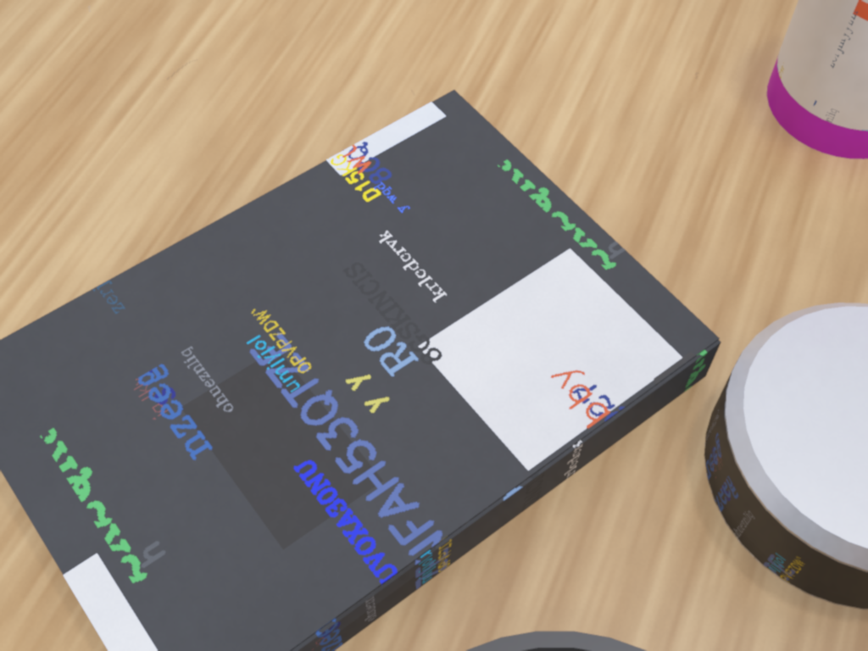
Measured from the camera, the spot at pixel (x=340, y=153) is 36 centimetres away.
The estimated depth of the spot at pixel (x=329, y=402) from the camera is 31 centimetres.
Checking the spot at pixel (x=506, y=130) against the spot at pixel (x=475, y=574), the one with less depth is the spot at pixel (x=475, y=574).
From the look of it, the spot at pixel (x=513, y=231) is 34 centimetres from the camera.
The spot at pixel (x=493, y=210) has a depth from the camera of 35 centimetres.
The distance from the camera to the spot at pixel (x=382, y=392) comes out to 31 centimetres.
